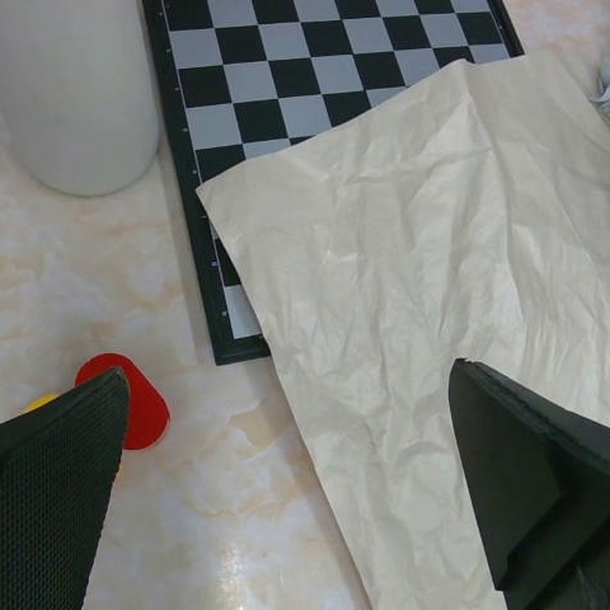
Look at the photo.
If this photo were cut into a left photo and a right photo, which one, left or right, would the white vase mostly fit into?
Left.
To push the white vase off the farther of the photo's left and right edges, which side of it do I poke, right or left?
Left.
